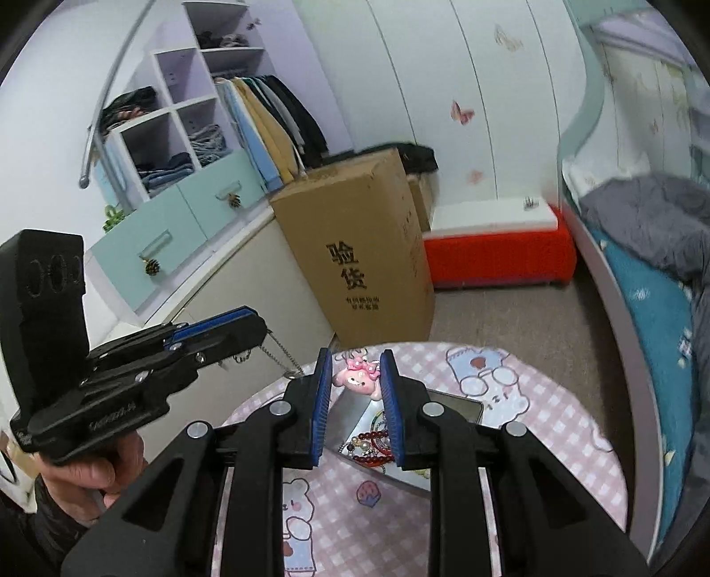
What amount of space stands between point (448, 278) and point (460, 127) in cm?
78.4

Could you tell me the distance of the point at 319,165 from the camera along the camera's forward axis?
129.3 centimetres

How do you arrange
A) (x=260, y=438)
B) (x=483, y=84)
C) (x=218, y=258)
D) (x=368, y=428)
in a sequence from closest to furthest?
1. (x=260, y=438)
2. (x=368, y=428)
3. (x=218, y=258)
4. (x=483, y=84)

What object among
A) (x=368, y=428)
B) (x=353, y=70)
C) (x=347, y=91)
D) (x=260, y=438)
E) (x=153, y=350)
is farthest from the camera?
(x=347, y=91)

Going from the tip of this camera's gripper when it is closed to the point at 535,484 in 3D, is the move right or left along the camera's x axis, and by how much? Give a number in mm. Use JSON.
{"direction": "right", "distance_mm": 43}

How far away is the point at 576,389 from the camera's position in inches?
29.39

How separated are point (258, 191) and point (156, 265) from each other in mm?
556

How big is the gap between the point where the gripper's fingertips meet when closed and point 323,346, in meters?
1.197

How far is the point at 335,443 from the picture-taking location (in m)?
0.270

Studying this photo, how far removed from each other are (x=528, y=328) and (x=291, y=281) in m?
1.073

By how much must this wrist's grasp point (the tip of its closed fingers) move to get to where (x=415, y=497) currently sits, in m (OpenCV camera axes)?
(0.061, 0.173, 0.084)

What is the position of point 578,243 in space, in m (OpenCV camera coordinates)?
(1.035, -0.211, 0.937)

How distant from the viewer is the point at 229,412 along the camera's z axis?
782 mm

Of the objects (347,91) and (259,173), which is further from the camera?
(347,91)

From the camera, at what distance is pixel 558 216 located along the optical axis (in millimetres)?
1079

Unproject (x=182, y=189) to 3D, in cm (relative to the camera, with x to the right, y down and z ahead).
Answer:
(-57.3, -33.2, 74.2)

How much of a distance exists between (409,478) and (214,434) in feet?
0.807

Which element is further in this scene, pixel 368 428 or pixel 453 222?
pixel 453 222

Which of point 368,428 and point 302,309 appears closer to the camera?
point 368,428

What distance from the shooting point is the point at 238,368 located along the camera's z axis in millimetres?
838

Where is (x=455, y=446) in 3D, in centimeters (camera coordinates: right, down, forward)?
(2.7, 4.3, 6.2)

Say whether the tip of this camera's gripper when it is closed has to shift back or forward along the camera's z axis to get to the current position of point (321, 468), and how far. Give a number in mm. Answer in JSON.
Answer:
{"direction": "forward", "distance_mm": 143}

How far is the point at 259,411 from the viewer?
7.5 cm

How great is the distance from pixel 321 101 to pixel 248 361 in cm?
127.7

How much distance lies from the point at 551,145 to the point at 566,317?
86.2cm

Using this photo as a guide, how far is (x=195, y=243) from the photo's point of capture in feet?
2.652

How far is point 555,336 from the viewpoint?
38.03 inches
